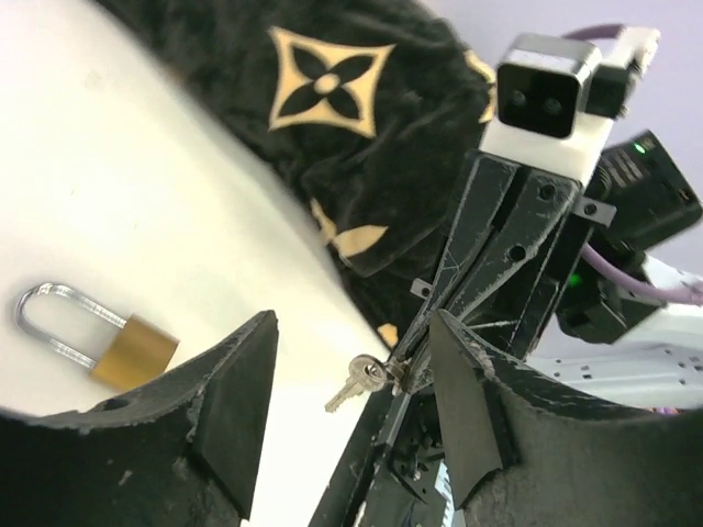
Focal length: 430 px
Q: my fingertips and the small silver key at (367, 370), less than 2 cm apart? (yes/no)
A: no
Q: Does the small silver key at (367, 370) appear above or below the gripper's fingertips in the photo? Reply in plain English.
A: In the photo, the small silver key at (367, 370) is below the gripper's fingertips.
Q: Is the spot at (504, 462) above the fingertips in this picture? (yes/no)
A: No.
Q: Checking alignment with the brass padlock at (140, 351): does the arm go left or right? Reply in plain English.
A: To bring the tool in line with the brass padlock at (140, 351), nudge it left.
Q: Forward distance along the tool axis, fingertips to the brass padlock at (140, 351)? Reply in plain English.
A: The fingertips would draw even with the brass padlock at (140, 351) after a forward move of 80 mm.
